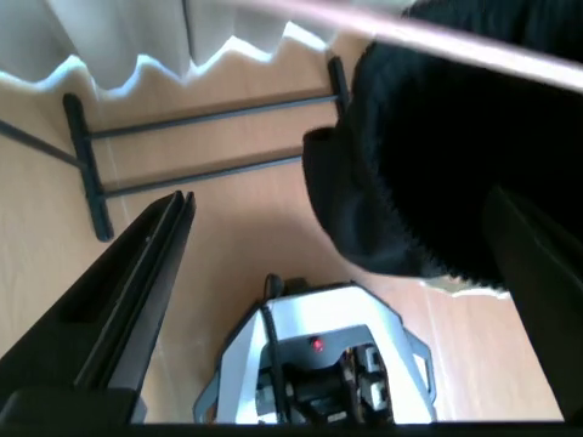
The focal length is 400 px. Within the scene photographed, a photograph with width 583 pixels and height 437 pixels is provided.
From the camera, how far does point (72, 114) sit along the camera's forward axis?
3.560 feet

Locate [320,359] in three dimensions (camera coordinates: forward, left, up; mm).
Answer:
(986, -72, -358)

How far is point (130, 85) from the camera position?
1137mm

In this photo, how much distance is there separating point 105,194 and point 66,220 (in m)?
0.128

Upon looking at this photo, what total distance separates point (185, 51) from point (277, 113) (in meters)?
0.332

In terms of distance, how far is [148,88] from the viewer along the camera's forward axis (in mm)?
1148

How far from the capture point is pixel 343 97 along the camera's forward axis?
124.8 cm

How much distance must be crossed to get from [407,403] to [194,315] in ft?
2.066

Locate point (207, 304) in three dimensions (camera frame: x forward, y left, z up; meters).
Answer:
(1.162, 0.247, -0.252)

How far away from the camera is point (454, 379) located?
132.4 cm

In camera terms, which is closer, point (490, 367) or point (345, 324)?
point (345, 324)

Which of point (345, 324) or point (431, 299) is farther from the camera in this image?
point (431, 299)

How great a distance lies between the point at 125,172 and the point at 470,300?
47.04 inches

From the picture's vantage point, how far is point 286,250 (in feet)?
3.979

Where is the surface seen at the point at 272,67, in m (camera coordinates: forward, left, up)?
(1.226, 0.058, 0.470)

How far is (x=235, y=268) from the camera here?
1184mm

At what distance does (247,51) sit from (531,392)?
153.6cm

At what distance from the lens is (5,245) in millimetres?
1078

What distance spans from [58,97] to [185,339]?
2.491 ft

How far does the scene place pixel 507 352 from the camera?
137.1 centimetres
